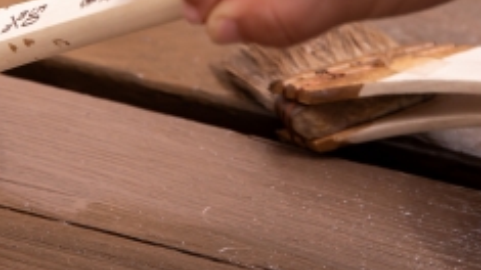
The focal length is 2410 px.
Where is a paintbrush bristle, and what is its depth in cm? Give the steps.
Position in the image: (301, 58)
Edge pixels: (232, 78), (387, 35)
Span in pixels = √((387 - 232)² + (78 - 35)²) = 161 px
Actual span ≈ 5.5 cm
Depth = focal length × actual span / span in pixels = 2410 × 5.5 / 161 = 82.3 cm
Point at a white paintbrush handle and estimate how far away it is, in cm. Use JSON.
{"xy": [150, 9], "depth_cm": 72.2}
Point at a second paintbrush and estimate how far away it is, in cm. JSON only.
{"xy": [13, 43], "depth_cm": 74.5}
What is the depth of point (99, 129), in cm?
81.0
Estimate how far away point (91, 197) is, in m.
0.783
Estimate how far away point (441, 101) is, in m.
0.809
